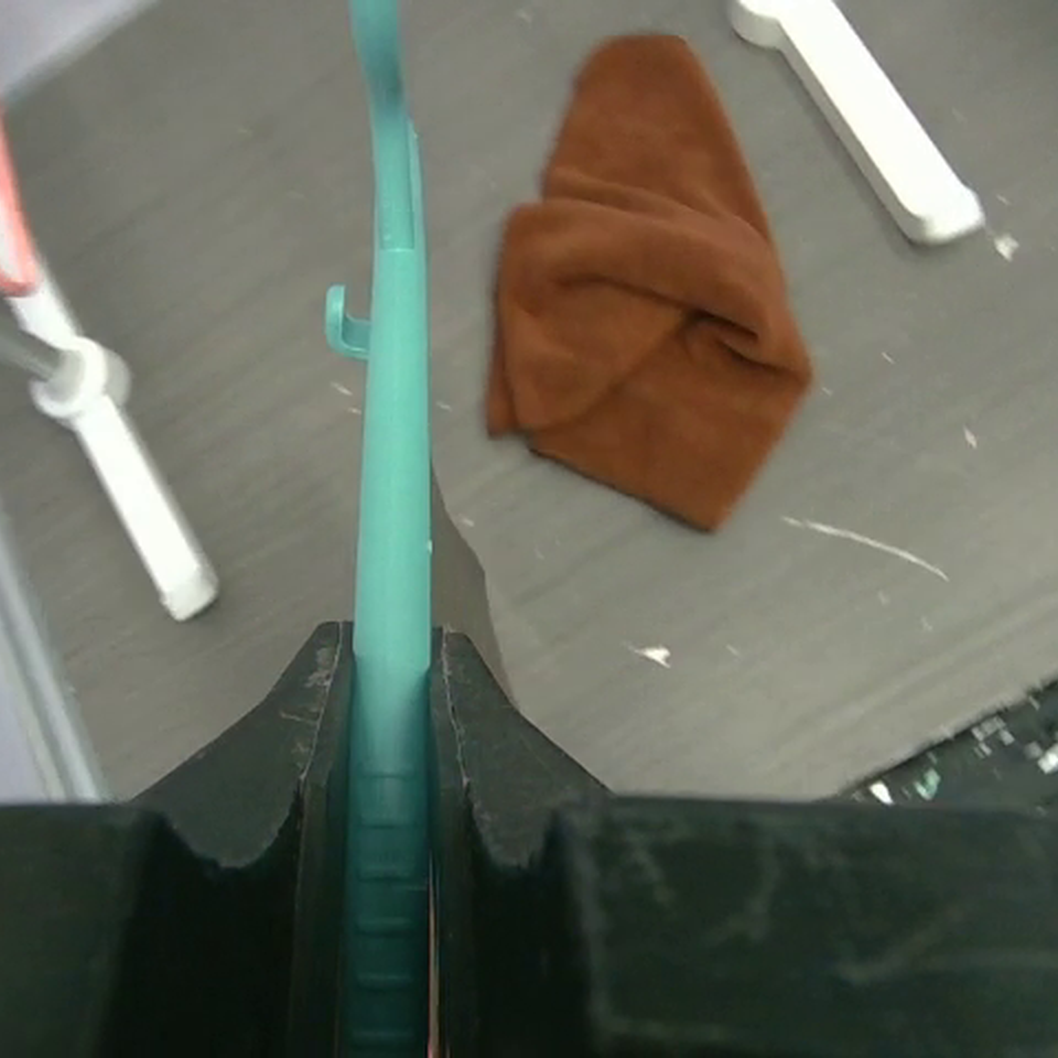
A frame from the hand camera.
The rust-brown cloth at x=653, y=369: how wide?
0.165 m.
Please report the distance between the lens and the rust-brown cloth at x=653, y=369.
0.506 m.
